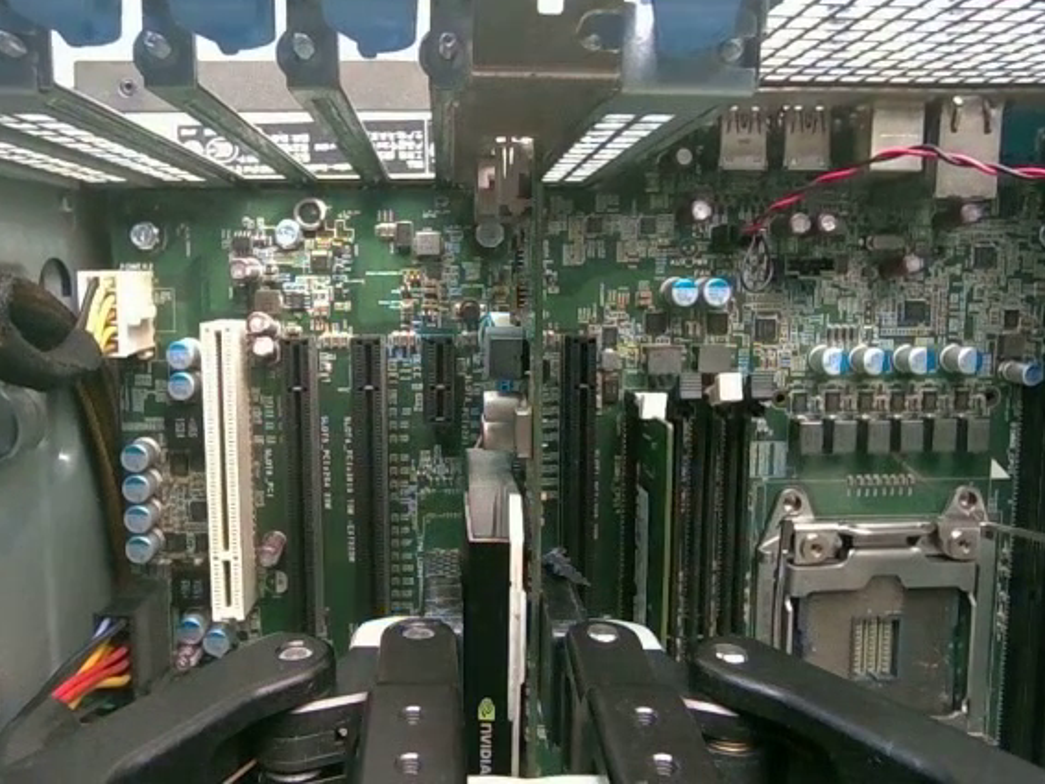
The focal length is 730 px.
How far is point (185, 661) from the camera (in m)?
0.21
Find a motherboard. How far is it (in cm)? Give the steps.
Location: (746, 404)
Edges: (152, 357), (1017, 432)
Apparent size = √((1017 − 152)² + (432 − 357)²) = 868 px
Real size ≈ 26.5 cm
Distance = focal length × real size / apparent size = 730 × 26.5 / 868 = 22.3 cm
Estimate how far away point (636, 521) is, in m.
0.22
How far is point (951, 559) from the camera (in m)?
0.22
